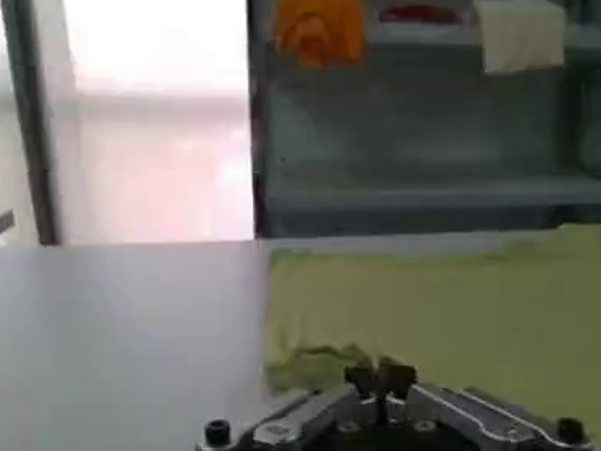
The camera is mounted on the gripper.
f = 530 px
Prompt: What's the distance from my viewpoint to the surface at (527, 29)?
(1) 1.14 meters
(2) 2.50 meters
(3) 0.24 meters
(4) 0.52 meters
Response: 1

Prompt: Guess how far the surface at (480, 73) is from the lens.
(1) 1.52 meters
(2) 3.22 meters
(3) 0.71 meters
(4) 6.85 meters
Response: 1

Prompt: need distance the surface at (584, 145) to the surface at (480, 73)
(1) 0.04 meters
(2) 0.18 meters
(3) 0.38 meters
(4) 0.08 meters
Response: 3

